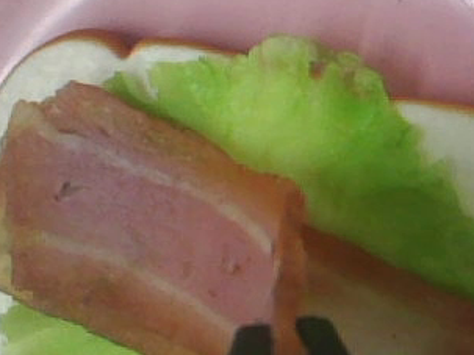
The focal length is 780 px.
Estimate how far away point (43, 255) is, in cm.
17.9
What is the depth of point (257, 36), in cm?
19.5
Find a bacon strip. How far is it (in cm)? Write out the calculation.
Position in the image: (119, 224)
Edges: (111, 338), (203, 139)
Span in the image = √((203 - 111)² + (338 - 139)²) = 219 px
Actual span ≈ 4.9 cm
Depth = focal length · actual span / span in the image = 780 · 4.9 / 219 = 17.5 cm
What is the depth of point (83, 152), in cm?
17.7
